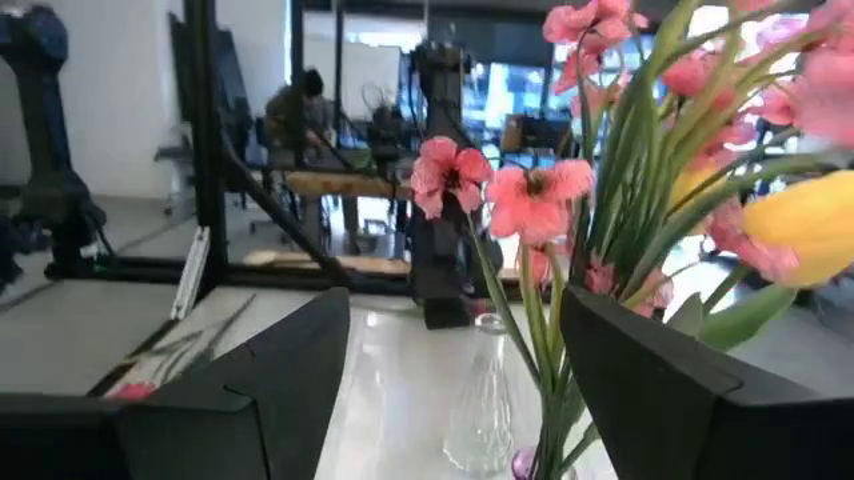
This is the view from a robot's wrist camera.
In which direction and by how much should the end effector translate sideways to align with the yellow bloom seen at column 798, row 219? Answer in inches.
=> right: 4.6 in
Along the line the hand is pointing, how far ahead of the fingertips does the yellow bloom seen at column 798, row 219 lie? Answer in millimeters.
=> 43 mm
